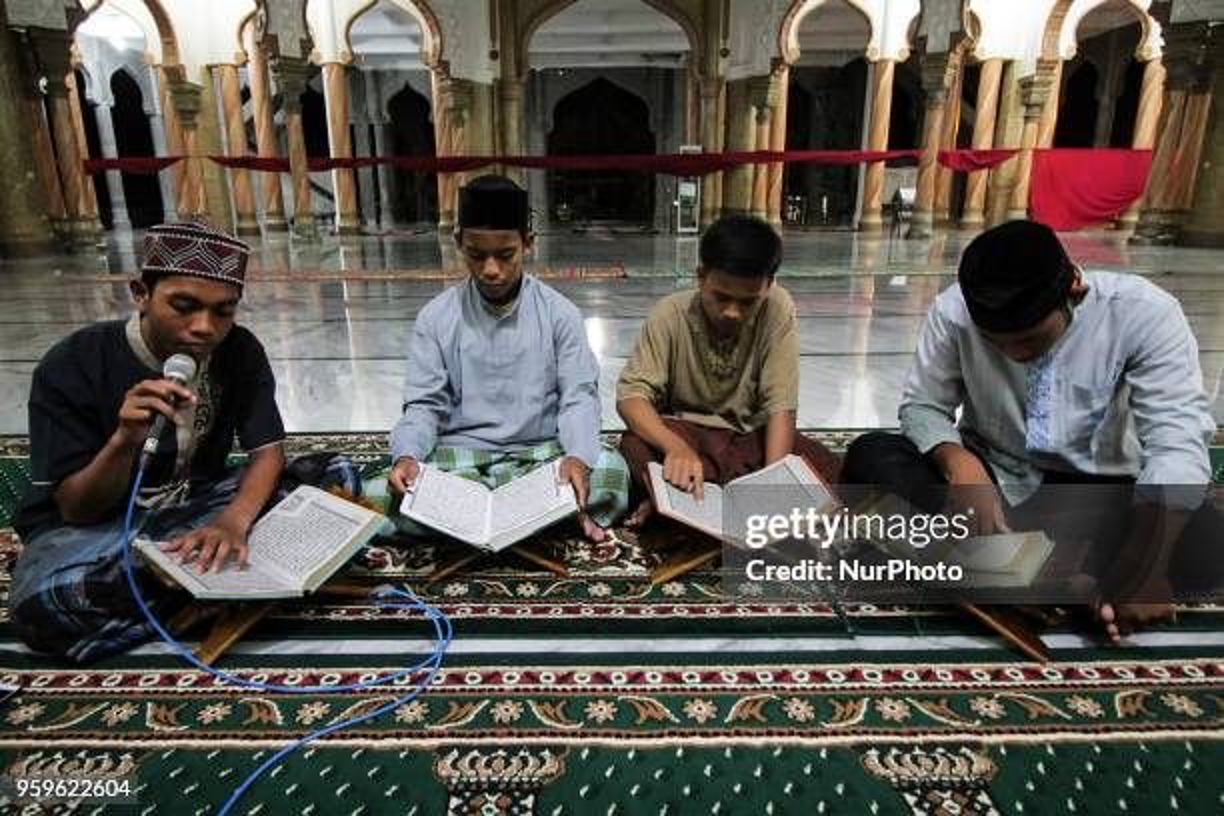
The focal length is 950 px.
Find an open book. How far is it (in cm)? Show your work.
Position in the image: (281, 549)
Edges: (175, 581), (385, 519)
Size in pixels = √((385 - 175)² + (581 - 519)²) = 219 px
Actual size ≈ 39.5 cm
Depth = focal length × actual size / size in pixels = 950 × 39.5 / 219 = 171.3 cm
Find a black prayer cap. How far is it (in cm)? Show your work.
Position in the image: (1015, 277)
Edges: (969, 309), (1059, 243)
Size in pixels = √((1059 - 969)² + (309 - 243)²) = 112 px
Actual size ≈ 18.5 cm
Depth = focal length × actual size / size in pixels = 950 × 18.5 / 112 = 156.9 cm
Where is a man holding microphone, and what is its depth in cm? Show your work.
Position in the image: (113, 441)
Edges: (61, 653), (229, 237)
Size in pixels = √((229 - 61)² + (653 - 237)²) = 449 px
Actual size ≈ 76.9 cm
Depth = focal length × actual size / size in pixels = 950 × 76.9 / 449 = 162.7 cm
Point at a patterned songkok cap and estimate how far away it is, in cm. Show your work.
Position in the image: (195, 253)
Edges: (145, 245), (245, 261)
Size in pixels = √((245 - 145)² + (261 - 245)²) = 101 px
Actual size ≈ 16.7 cm
Depth = focal length × actual size / size in pixels = 950 × 16.7 / 101 = 157.1 cm
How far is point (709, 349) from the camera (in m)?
2.16
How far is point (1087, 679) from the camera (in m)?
1.58
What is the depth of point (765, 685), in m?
1.58
